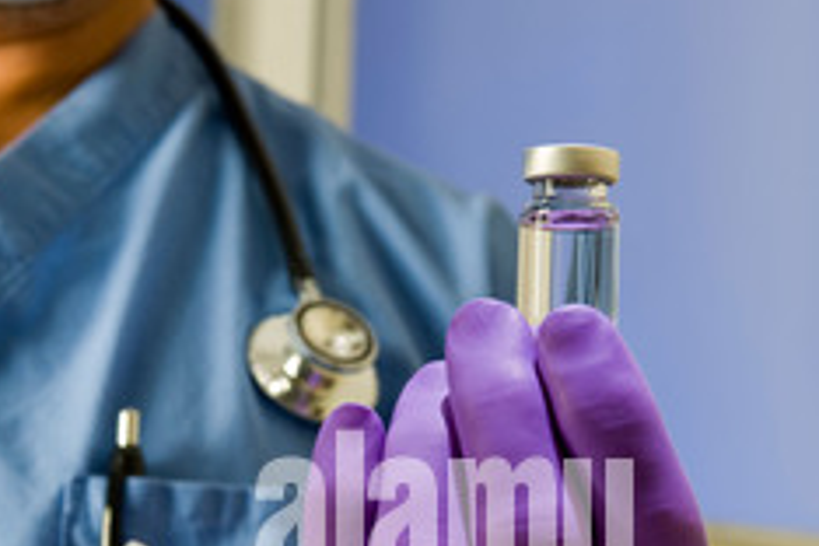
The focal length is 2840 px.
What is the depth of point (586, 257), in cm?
67.8
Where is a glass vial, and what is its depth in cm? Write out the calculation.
Position in the image: (568, 232)
Edges: (561, 306), (572, 145)
Size in the image = √((572 − 561)² + (306 − 145)²) = 161 px
True size ≈ 3.8 cm
Distance from the camera = focal length × true size ÷ size in the image = 2840 × 3.8 ÷ 161 = 67.0 cm
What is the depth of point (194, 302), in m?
0.937
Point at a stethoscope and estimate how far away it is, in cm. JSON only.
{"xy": [316, 323], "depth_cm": 90.0}
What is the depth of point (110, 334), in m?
0.906
